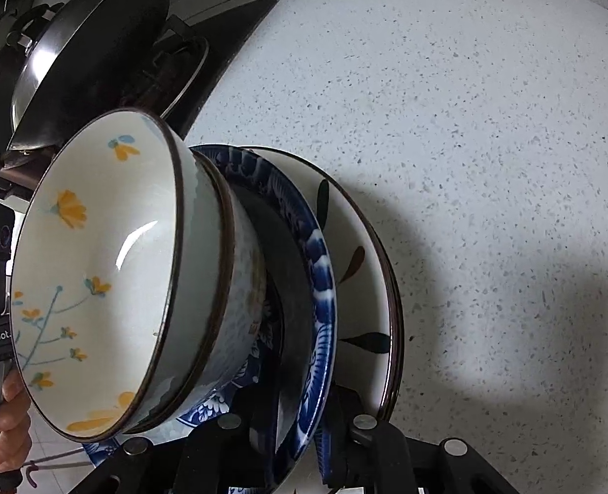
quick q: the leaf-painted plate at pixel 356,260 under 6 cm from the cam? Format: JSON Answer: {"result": false}
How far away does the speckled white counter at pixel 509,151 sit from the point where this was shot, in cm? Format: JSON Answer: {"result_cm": 14.2}
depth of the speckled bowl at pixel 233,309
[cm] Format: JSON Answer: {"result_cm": 9.4}
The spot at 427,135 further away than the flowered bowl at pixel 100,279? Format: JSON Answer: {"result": true}
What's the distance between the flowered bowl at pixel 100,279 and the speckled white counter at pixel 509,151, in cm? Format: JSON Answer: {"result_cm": 23.9}
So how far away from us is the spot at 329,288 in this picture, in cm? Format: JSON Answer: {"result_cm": 9.5}
